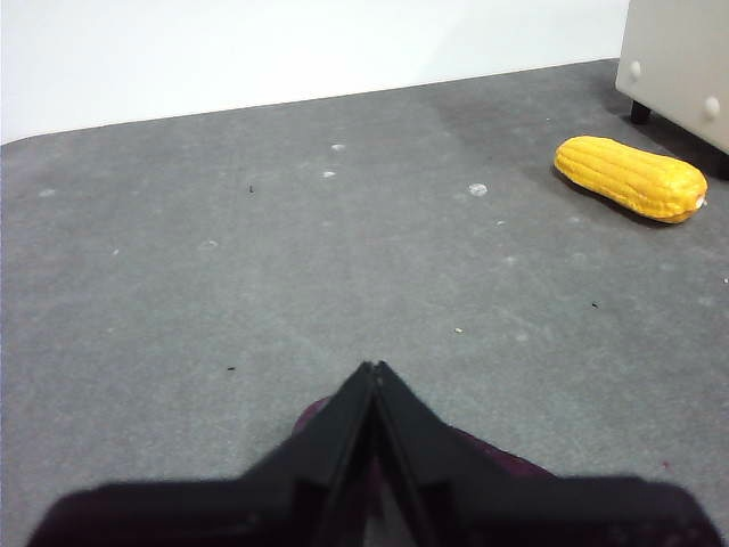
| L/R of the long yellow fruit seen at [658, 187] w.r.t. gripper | Right. |
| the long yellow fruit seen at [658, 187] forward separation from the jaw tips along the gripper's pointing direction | 0.254 meters. |
